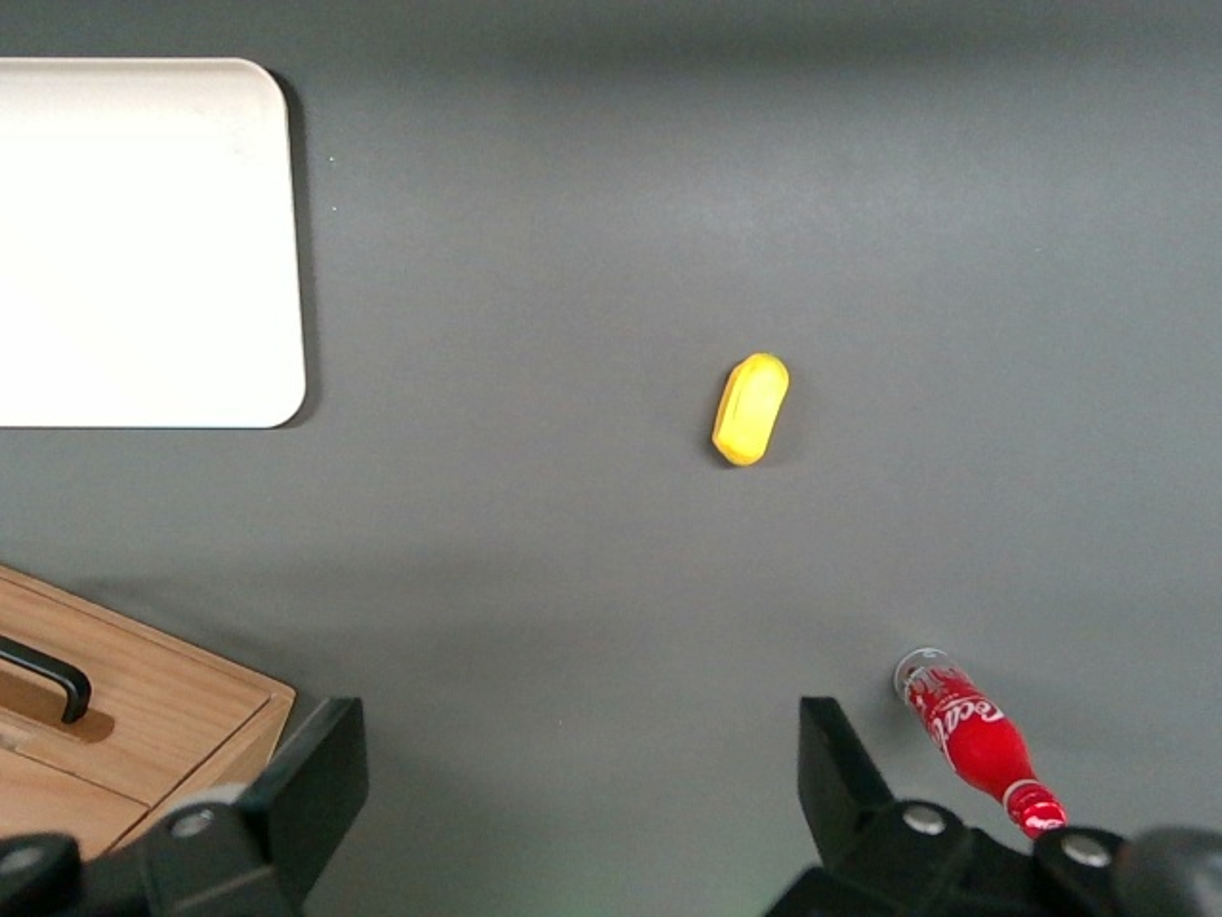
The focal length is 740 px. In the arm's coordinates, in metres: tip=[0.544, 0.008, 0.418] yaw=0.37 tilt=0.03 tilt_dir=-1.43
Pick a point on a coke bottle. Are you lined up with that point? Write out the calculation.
Coke bottle: pixel (974, 734)
Going straight down, the gripper lands at: (613, 444)
Error right in the image: about 0.238 m
Error up in the image: about -0.183 m
Image right, in the arm's axes = (cos(yaw), sin(yaw)) = (cos(0.37), sin(0.37)) = (0.932, 0.362)
Image up, in the arm's axes = (-sin(yaw), cos(yaw)) = (-0.362, 0.932)
Move = error right * image right + error up * image up = 0.238 * (0.932, 0.362) + (-0.183) * (-0.362, 0.932) = (0.288, -0.084) m
Goal = tip + move = (0.544, 0.008) + (0.288, -0.084) = (0.832, -0.076) m
Distance to move = sqrt(0.288^2 + (-0.084)^2) = 0.300 m
Lined up (within 0.02 m)? 0.300 >= 0.02, so no
